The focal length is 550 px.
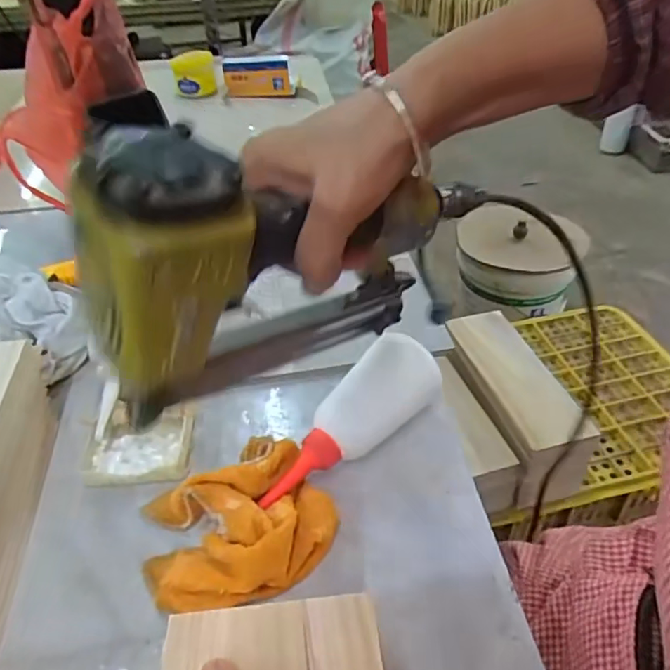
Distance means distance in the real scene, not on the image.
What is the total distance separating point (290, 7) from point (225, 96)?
0.890 m

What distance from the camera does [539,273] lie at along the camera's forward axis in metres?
1.281

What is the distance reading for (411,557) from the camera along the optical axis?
0.362 meters

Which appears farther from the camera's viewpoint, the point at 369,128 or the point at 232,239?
the point at 369,128

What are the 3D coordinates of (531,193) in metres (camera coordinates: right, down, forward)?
(0.695, -0.499, 1.951)

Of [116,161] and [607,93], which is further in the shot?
[607,93]

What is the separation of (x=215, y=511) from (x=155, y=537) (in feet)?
0.164

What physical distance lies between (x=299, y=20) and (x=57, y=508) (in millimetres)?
1753

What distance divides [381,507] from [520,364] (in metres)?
0.518

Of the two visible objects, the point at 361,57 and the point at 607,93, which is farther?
the point at 361,57

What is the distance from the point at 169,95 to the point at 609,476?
99.2 cm

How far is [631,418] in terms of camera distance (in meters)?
0.935

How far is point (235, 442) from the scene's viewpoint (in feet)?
1.455

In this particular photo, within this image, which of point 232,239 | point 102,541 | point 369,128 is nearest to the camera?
point 232,239

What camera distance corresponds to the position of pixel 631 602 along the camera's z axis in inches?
12.41

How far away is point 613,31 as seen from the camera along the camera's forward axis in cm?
27.1

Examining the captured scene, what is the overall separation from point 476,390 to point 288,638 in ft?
1.893

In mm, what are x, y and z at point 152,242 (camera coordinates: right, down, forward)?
(-64, -32, 194)

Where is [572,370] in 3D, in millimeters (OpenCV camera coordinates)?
(436, 65, 1016)

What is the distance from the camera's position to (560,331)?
1098 millimetres

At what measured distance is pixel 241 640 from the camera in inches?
10.33

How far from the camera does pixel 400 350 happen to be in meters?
0.425

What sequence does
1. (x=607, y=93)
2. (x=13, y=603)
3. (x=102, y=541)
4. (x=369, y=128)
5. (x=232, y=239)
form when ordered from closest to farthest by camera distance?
(x=232, y=239) < (x=369, y=128) < (x=607, y=93) < (x=13, y=603) < (x=102, y=541)
